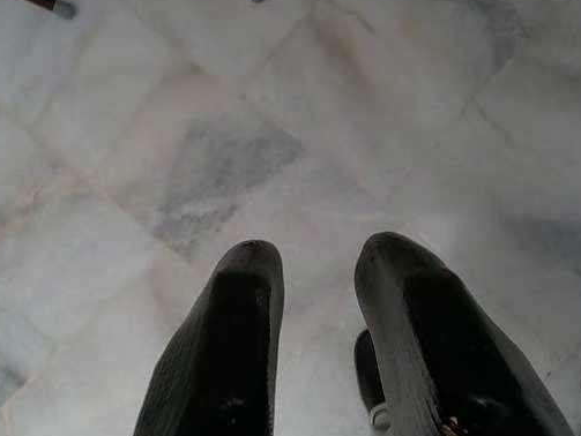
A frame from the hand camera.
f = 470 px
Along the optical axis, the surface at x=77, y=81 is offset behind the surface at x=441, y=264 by 705 millimetres.
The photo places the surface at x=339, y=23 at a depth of 724 millimetres.
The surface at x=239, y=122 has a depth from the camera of 726 millimetres.
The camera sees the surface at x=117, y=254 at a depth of 728 millimetres.
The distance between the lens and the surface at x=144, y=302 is 713 millimetres.
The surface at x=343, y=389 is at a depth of 651 millimetres.
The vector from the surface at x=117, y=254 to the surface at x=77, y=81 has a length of 307 millimetres.
